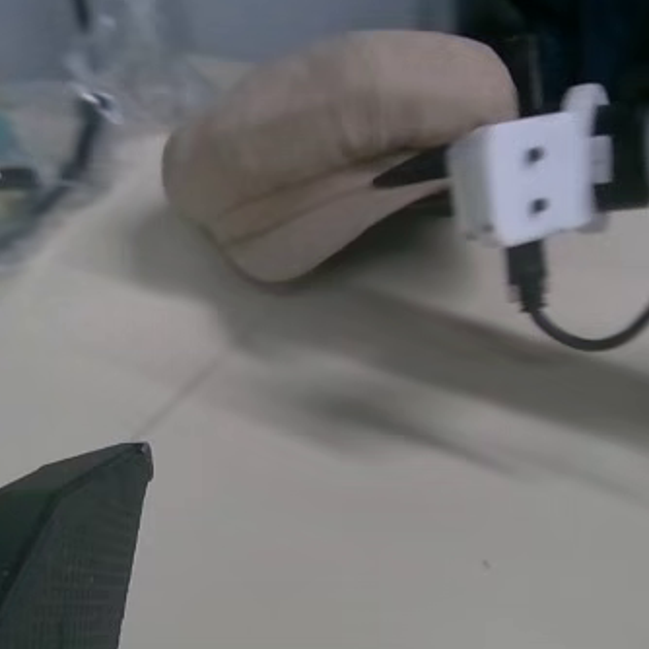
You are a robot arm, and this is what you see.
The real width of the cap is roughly 10.5 centimeters.
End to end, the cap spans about 19.5 centimeters.
